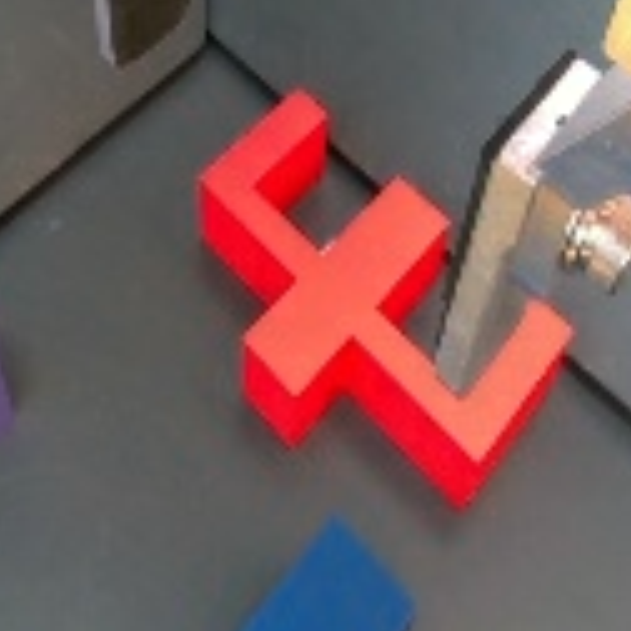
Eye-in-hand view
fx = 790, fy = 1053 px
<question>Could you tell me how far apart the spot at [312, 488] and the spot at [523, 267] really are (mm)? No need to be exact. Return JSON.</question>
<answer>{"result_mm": 211}</answer>
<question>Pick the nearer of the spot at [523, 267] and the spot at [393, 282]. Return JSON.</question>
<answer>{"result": "spot at [523, 267]"}</answer>
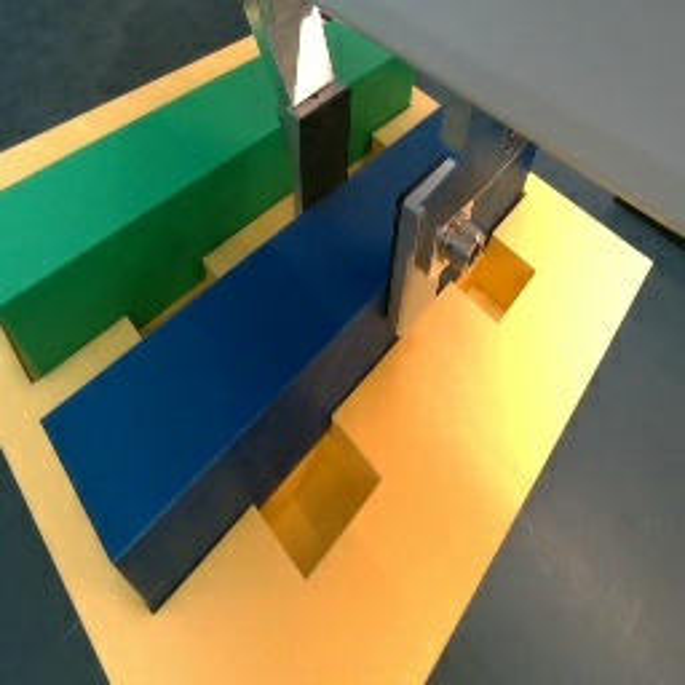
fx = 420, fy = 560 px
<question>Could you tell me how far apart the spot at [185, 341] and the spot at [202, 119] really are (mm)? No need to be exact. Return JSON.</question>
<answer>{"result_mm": 82}</answer>
